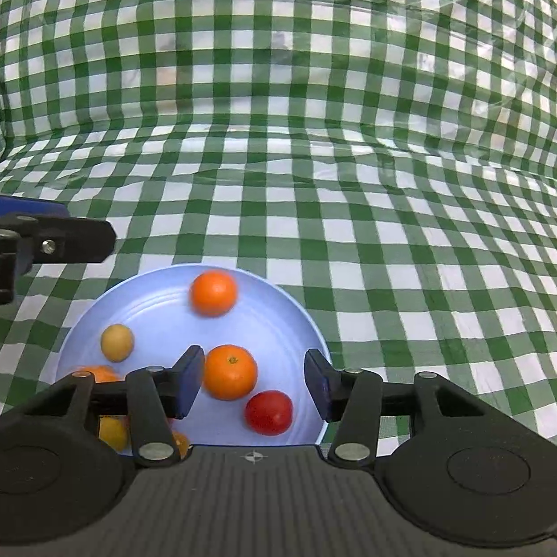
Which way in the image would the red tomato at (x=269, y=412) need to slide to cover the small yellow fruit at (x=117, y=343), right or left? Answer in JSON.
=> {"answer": "left"}
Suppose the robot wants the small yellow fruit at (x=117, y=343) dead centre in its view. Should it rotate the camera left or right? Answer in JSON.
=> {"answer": "left"}
